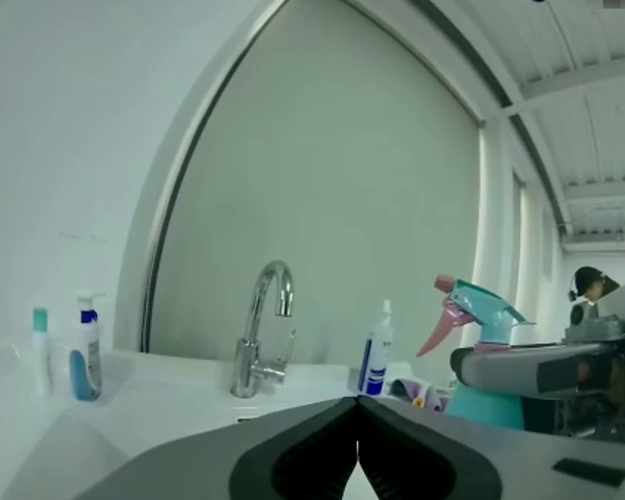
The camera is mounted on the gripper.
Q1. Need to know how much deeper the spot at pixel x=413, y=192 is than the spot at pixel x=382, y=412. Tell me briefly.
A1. Around 90.0 cm deeper.

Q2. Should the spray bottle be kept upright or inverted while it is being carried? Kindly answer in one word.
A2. Upright

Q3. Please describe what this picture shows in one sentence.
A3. The picture shows a chrome tap at a white sink, with several bottles and a teal spray bottle with a pink trigger nearby, a robotic gripper in the foreground, and a person wearing a headset in the background at the right.

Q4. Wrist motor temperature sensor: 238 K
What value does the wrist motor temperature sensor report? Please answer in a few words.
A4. 238 K

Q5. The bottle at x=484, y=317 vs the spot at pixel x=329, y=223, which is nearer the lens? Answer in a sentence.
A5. Pretty sure it's the bottle at x=484, y=317.

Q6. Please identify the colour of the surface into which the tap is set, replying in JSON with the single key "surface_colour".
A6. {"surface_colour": "white"}

